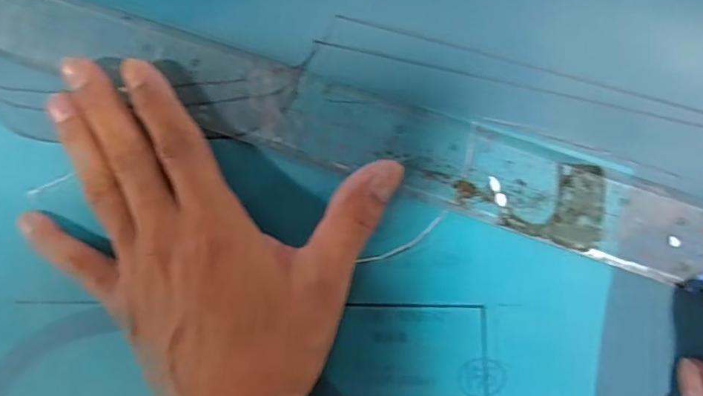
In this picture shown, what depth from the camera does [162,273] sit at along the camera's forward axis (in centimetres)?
24.6

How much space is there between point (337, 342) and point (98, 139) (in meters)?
0.143

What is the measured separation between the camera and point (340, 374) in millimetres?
271

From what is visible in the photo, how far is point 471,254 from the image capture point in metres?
0.245

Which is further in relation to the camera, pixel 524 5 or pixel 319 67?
pixel 319 67

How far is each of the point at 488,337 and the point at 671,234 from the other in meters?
0.090

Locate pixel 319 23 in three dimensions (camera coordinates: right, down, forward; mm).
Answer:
(-14, -78, 245)

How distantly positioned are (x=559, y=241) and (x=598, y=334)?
0.144 feet

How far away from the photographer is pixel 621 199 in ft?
0.736

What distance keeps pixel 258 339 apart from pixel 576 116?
0.159 meters

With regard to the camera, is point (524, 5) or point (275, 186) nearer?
point (524, 5)

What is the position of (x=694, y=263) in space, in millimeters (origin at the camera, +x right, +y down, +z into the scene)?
(142, 27, 220)

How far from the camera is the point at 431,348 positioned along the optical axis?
258mm

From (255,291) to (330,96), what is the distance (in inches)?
3.49

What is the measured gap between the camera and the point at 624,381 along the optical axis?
23.8 cm

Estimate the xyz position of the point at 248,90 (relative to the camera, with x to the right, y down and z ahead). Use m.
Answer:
(-0.046, -0.049, 0.256)

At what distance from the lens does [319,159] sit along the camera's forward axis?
0.254 metres

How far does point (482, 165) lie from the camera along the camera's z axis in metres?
0.237

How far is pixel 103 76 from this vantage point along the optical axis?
0.869 ft

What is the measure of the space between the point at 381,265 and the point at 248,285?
0.194 feet
